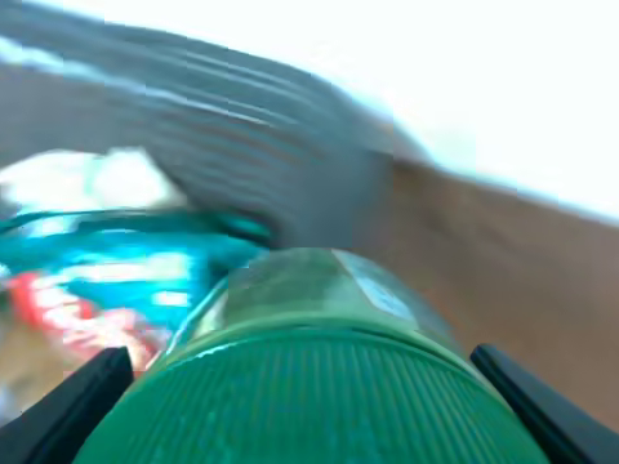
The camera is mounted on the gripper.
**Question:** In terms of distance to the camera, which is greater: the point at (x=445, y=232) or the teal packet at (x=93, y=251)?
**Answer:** the point at (x=445, y=232)

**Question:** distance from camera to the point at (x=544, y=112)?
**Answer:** approximately 45.8 cm

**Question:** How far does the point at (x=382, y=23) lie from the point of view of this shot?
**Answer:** approximately 40.9 cm

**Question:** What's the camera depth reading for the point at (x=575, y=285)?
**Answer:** approximately 51.6 cm

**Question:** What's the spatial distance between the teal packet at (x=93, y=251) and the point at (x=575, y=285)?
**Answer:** approximately 53.6 cm

